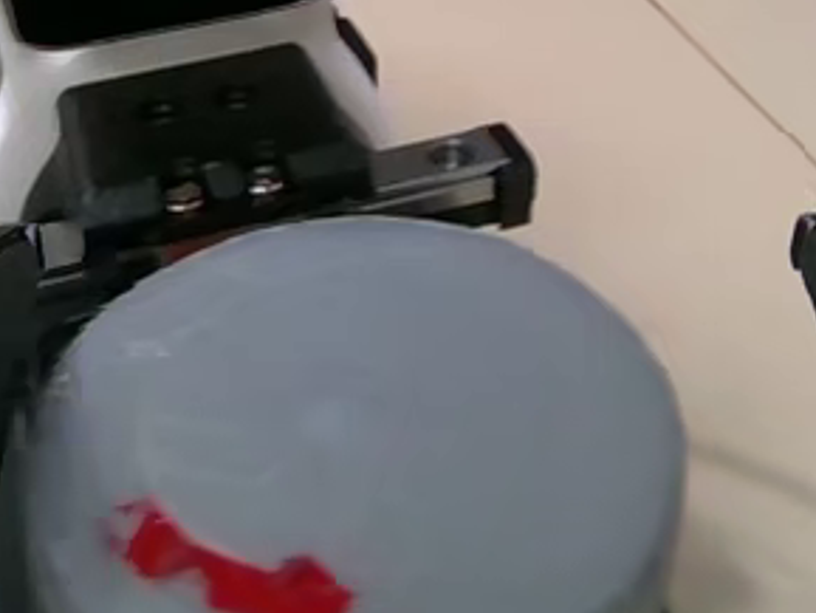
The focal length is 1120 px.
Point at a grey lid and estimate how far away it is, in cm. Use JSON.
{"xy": [399, 402], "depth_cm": 7.9}
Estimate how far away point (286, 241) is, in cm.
9.5
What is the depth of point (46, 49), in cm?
14.2
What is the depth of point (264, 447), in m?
0.08
